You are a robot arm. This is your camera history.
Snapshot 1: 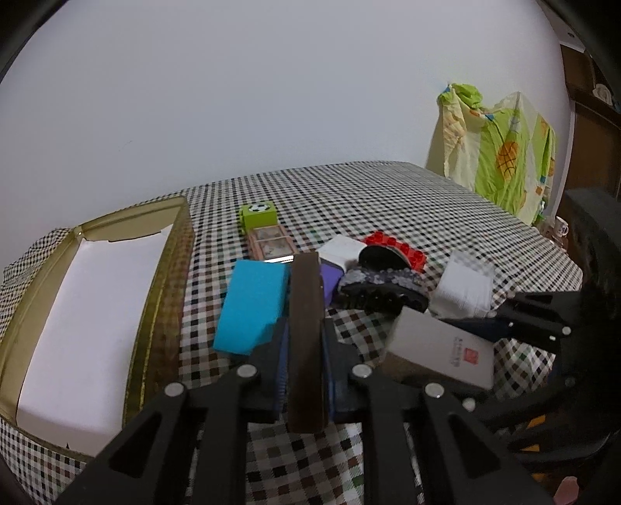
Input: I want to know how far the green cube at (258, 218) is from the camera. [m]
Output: 0.250 meters.
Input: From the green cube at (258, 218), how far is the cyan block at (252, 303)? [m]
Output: 0.139 meters.
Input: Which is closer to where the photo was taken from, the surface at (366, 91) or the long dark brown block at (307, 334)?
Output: The long dark brown block at (307, 334).
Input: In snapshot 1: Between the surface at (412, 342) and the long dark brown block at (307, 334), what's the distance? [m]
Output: 0.062 meters.
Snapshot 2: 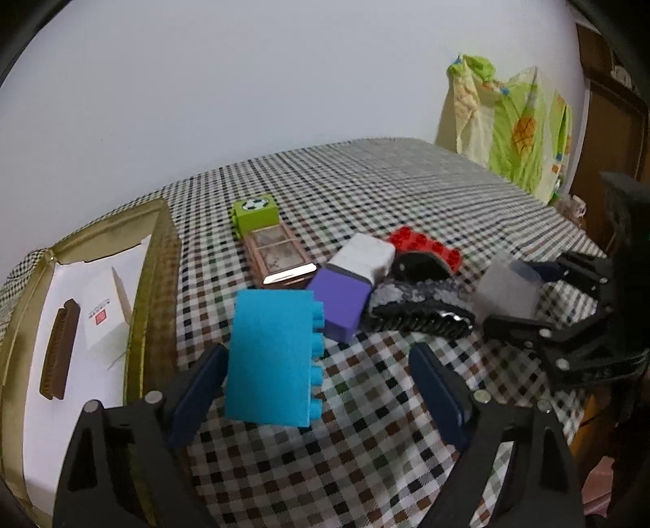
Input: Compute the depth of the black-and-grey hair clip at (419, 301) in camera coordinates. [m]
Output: 0.137 meters.
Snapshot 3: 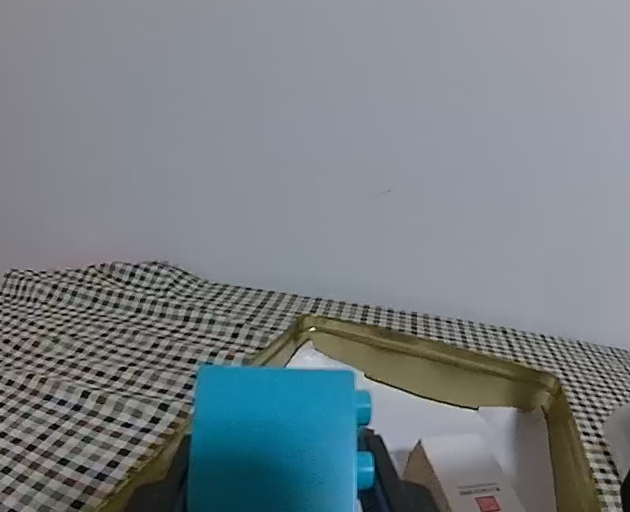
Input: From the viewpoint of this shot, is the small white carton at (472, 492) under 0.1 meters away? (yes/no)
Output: No.
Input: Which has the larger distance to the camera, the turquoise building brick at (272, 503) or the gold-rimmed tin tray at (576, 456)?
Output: The gold-rimmed tin tray.
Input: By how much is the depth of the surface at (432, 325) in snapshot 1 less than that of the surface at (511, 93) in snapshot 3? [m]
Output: 0.279 meters.
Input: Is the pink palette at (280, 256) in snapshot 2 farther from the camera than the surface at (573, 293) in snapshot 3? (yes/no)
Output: No.
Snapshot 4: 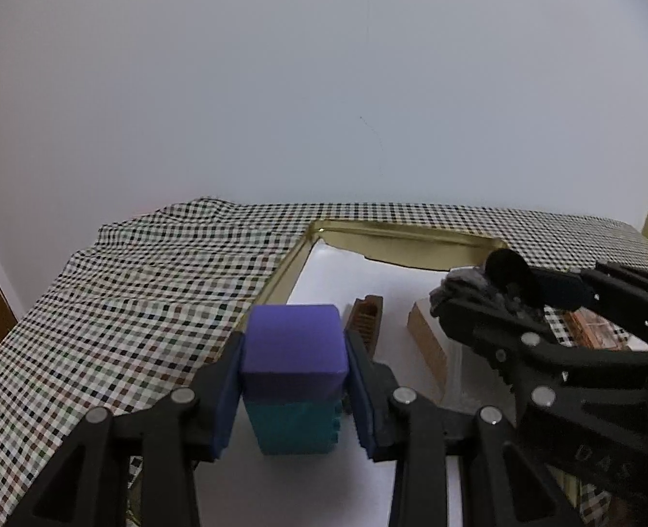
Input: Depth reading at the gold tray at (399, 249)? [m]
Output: 0.271 meters.
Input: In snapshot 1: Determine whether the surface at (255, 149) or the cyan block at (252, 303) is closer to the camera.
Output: The cyan block at (252, 303).
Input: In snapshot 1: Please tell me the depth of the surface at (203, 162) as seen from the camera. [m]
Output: 0.422 meters.
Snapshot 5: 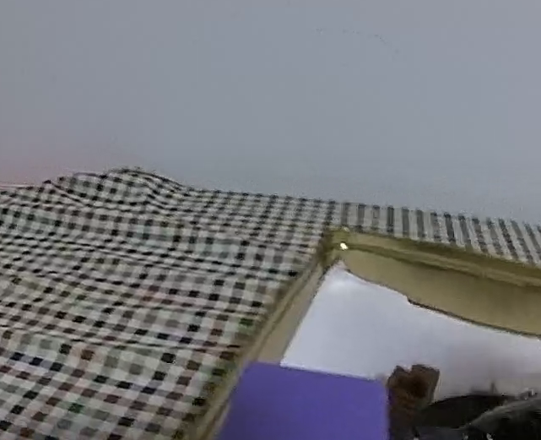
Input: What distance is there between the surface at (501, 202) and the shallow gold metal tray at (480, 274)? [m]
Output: 0.215 meters.
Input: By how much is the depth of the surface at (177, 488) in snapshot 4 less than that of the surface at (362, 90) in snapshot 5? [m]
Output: 0.392 meters.
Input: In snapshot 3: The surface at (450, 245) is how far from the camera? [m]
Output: 0.464 meters.
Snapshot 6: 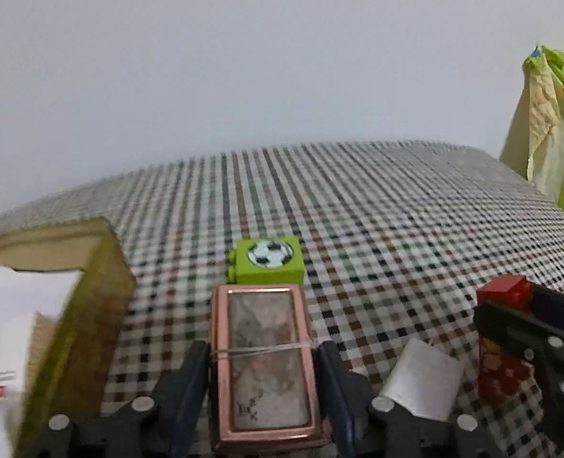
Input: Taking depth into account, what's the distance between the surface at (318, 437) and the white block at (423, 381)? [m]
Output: 0.057 meters.
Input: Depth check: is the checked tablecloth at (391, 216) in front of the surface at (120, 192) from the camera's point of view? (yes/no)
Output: Yes.
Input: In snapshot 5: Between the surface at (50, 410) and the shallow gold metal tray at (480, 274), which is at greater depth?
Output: The shallow gold metal tray at (480, 274).
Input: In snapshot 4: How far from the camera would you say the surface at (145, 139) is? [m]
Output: 0.397 meters.
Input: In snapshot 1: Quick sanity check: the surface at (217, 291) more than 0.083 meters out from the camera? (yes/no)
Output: Yes.
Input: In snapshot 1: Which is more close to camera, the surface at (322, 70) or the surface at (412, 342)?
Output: The surface at (412, 342).
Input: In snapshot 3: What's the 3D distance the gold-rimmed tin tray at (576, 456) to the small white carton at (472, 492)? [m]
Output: 0.072 meters.
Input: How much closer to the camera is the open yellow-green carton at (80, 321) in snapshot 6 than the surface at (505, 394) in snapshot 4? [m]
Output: 0.036 meters.
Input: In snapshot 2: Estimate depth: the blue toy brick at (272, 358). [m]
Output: 0.099 meters.
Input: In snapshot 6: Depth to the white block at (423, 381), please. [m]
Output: 0.109 meters.
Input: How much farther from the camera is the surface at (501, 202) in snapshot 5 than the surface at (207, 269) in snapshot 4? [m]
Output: 0.155 meters.
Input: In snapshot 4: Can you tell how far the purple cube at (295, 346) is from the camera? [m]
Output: 0.107 meters.
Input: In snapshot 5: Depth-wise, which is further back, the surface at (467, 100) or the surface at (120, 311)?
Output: The surface at (467, 100).
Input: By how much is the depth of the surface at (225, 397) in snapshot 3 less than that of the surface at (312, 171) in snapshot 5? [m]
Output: 0.376 meters.
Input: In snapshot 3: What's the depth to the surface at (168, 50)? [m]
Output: 0.433 meters.
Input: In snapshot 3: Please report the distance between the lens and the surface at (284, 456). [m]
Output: 0.088 meters.
